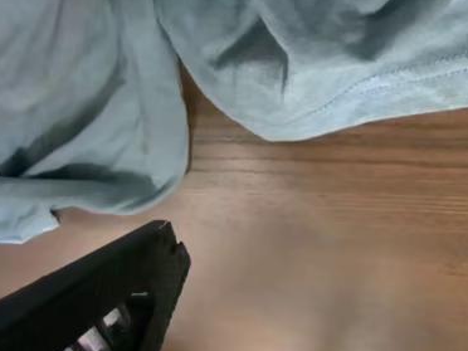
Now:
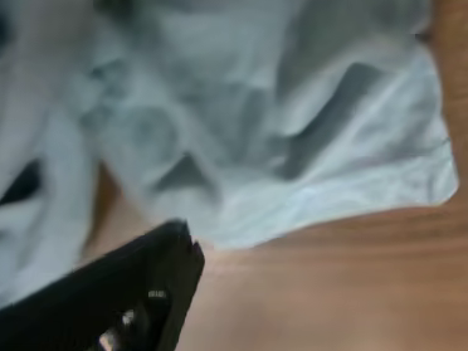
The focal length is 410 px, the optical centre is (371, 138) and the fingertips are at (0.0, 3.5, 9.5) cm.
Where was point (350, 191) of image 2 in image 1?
[423, 84]
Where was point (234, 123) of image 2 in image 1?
out of view
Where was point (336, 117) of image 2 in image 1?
out of view
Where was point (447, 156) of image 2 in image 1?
out of view
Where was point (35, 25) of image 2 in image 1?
out of view
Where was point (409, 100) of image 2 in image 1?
out of view
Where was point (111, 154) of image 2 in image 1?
[169, 23]
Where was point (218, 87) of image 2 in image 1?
out of view
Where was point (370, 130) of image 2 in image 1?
[456, 14]
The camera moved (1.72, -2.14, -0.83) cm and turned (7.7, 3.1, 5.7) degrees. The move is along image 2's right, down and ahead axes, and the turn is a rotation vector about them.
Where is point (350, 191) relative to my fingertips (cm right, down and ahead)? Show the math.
Match in image 1: (423, 84)
Lens distortion: small
With the camera's turn undone = (423, 84) rotated by (-7.7, -3.1, -5.7) degrees = (397, 136)
Parallax in y = 136 − 191 = -55 px
Pixels from centre = 136 − 138 = -2 px
Depth = (focal length × move down − pixels from centre × move ahead) ÷ parallax = (410 × (-2.14) − (-2) × (-0.83)) ÷ (-55) = (-877.4 − 1.66) ÷ (-55) = -879.06 ÷ (-55) = 16.0 cm
Right of the camera = (x − centre x) × depth ÷ focal length = (350 − 371) × 16.0 ÷ 410 = -0.8 cm
Down from the camera = (y − centre y) × depth ÷ focal length = (191 − 138) × 16.0 ÷ 410 = 2.1 cm
From the fingertips = (right, down, depth) − fingertips = (-0.8, 2.1, 16.0) − (0.0, 3.5, 9.5) = (-0.8, -1.4, 6.5) cm
Between the fingers? no
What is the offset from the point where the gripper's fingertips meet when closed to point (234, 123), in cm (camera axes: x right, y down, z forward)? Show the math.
Match in image 1: out of view, so can't triangulate
Depth by eye ≈ 14.1 cm
Right of the camera = (x − centre x) × depth ÷ focal length = (234 − 371) × 14.1 ÷ 410 = -4.7 cm
Down from the camera = (y − centre y) × depth ÷ focal length = (123 − 138) × 14.1 ÷ 410 = -0.5 cm
From the fingertips = (right, down, depth) − fingertips = (-4.7, -0.5, 14.1) − (0.0, 3.5, 9.5) = (-4.7, -4.0, 4.6) cm
Between the fingers? no
